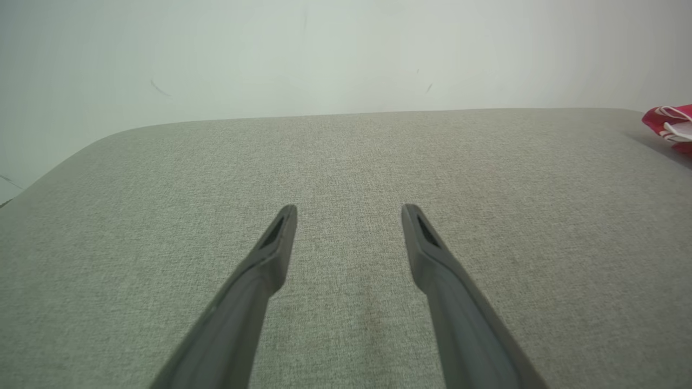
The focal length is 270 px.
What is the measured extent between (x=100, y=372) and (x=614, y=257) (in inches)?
13.28

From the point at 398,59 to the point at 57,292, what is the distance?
0.56m

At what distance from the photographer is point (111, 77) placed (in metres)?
0.45

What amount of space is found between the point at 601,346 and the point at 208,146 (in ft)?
1.25

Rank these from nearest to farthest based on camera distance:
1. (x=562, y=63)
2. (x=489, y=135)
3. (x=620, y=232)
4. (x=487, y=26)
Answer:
1. (x=620, y=232)
2. (x=489, y=135)
3. (x=487, y=26)
4. (x=562, y=63)

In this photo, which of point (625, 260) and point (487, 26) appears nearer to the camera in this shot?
point (625, 260)

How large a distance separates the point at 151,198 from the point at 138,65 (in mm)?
386

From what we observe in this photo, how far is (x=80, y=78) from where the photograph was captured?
44.7cm

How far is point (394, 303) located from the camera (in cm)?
15.9

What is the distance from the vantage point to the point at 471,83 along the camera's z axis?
55.0 centimetres

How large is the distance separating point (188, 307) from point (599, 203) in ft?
1.10

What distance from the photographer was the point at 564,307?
0.16 meters

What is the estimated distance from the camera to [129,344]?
0.14 meters

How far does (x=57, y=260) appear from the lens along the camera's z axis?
0.18m

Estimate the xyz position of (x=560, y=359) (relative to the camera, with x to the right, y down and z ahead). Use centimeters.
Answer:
(11.9, 8.3, 13.8)

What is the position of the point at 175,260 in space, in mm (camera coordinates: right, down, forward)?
(-117, 36, 179)

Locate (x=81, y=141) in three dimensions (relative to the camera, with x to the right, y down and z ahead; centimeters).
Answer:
(-54.7, -14.0, 51.5)

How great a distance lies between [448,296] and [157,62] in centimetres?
59.8

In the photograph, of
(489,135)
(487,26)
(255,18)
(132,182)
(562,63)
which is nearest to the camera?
(132,182)

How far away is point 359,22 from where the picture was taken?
1.484 feet

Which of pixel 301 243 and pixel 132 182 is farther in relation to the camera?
pixel 132 182

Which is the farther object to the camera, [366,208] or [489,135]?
[489,135]

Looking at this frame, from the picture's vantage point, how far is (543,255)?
0.18 metres
